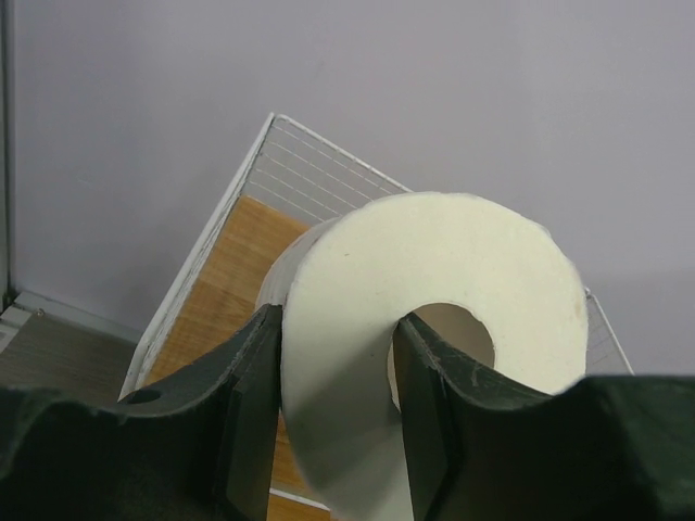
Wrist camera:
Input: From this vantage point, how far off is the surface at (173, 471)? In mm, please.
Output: That's 58 millimetres.
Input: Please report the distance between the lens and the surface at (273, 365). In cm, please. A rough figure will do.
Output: Maybe 12 centimetres.
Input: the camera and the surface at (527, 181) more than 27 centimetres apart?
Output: yes
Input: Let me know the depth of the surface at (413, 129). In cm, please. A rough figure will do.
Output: The depth is 42 centimetres.
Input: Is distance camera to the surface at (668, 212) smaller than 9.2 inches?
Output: no
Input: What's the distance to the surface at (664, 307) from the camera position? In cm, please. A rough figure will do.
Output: It's 56 centimetres away.
